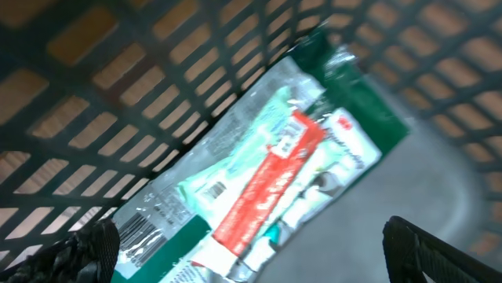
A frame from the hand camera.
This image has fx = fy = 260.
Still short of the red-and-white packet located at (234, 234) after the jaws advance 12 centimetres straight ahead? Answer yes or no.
No
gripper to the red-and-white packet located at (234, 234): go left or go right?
Left
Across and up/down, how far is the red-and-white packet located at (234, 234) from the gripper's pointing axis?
Left 1.3 centimetres; down 7.9 centimetres
